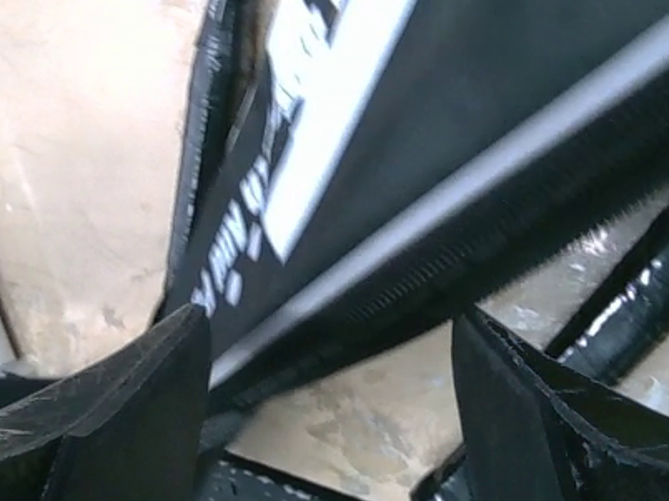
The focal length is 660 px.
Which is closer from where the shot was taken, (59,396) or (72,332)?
(59,396)

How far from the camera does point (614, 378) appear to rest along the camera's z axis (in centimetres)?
20.5

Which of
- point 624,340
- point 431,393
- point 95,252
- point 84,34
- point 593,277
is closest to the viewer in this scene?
point 624,340

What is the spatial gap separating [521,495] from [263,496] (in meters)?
0.295

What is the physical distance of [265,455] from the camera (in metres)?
0.359

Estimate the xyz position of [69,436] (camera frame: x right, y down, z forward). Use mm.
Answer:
(-30, 21, 75)

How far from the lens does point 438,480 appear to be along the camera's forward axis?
256 millimetres

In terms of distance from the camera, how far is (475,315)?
13.2cm

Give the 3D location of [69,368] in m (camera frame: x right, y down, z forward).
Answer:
(-0.197, 0.088, 0.485)

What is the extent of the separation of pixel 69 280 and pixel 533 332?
33.2 centimetres

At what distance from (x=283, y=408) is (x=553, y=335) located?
0.514 ft

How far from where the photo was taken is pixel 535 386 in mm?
94

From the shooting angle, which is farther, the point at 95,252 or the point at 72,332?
the point at 72,332

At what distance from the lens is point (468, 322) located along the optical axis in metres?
0.132

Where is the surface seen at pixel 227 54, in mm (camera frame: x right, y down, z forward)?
(-46, -84, 277)

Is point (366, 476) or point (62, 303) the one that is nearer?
point (366, 476)

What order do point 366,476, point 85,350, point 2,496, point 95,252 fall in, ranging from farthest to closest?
point 85,350 → point 95,252 → point 366,476 → point 2,496

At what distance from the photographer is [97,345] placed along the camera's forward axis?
0.448 metres

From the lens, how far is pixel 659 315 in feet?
0.618

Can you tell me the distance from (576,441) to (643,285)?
5.14 inches

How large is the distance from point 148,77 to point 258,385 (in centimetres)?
21.4

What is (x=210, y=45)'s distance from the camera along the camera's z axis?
0.908 feet
